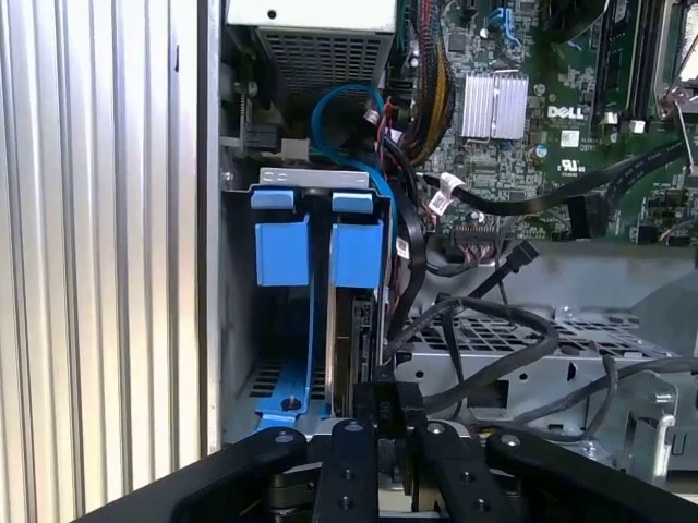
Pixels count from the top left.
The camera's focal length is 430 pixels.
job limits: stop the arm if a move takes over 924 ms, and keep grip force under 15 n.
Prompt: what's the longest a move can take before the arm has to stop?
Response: 924 ms

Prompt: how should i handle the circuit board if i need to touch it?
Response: hold it by the edges, ground yourself first

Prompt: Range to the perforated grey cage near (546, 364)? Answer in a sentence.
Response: Its depth is about 24.8 cm.

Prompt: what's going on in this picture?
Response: a black robot gripper is reaching into an opened computer case with a circuit board, loose cables and some coloured plastic drive holders inside.

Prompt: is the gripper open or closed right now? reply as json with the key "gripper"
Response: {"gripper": "closed"}

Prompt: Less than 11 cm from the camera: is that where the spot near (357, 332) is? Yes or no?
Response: No.

